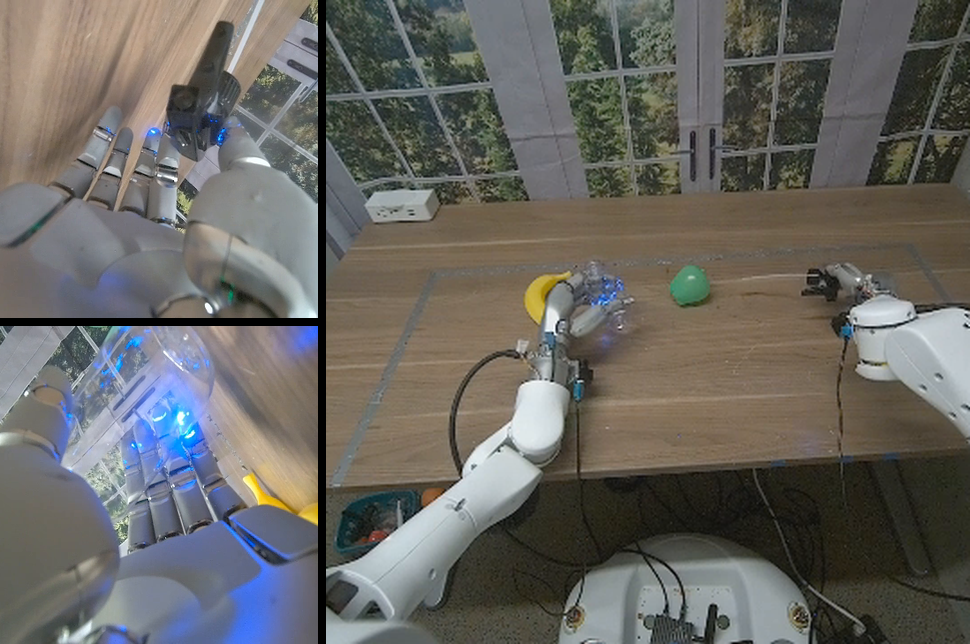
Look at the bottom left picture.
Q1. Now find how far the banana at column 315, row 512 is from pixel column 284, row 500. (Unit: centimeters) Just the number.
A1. 11.7

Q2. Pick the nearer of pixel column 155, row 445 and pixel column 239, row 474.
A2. pixel column 155, row 445

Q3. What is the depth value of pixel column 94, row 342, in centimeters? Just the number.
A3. 59.3

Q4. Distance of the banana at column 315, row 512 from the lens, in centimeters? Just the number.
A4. 10.3

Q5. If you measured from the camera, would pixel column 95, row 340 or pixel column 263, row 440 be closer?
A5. pixel column 263, row 440

